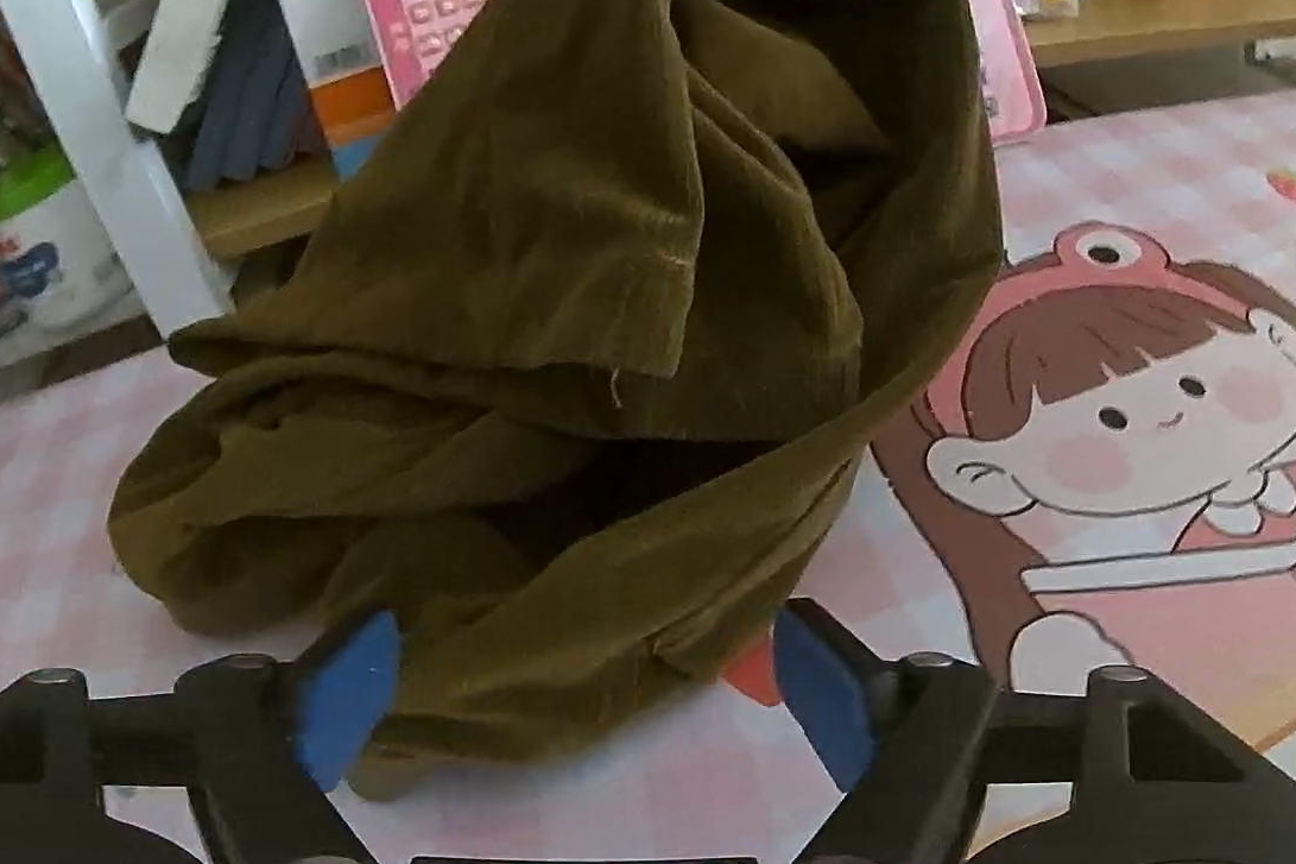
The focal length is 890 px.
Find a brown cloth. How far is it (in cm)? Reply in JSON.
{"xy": [587, 322], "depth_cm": 16.3}
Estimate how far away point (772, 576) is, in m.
0.200
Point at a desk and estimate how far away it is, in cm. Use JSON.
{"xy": [29, 489], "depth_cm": 35.8}
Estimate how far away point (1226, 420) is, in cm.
23.1
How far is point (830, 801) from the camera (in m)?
0.180
